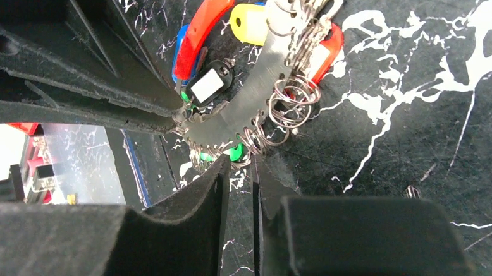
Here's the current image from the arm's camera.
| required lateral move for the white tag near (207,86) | Left |
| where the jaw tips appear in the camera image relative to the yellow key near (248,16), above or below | Below |
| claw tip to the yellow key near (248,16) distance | 8.2 cm |
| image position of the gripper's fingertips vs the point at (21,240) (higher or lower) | Higher |
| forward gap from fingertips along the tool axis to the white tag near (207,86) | 7.2 cm |
